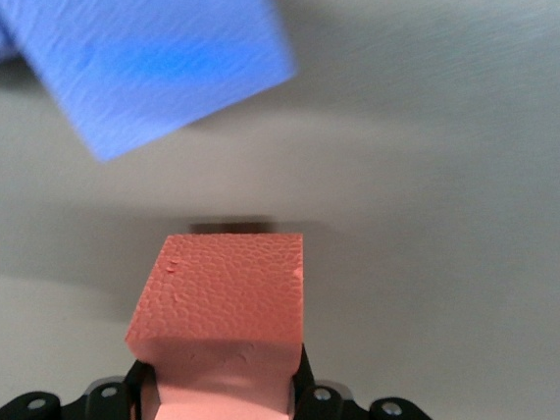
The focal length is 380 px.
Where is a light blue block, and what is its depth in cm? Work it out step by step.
Pixel: (135, 62)
Edges: (37, 74), (292, 74)
Apparent size = 292 - 37 = 255 px
Actual size ~ 6.5 cm
Distance from the camera = focal length * actual size / apparent size = 380 * 6.5 / 255 = 9.7 cm
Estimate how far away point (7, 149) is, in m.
0.17
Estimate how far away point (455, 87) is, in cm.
15.3
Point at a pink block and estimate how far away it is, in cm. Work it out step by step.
Pixel: (217, 324)
Edges: (126, 338), (302, 338)
Apparent size = 302 - 126 = 176 px
Actual size ~ 5.7 cm
Distance from the camera = focal length * actual size / apparent size = 380 * 5.7 / 176 = 12.3 cm
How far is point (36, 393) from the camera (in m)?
0.11
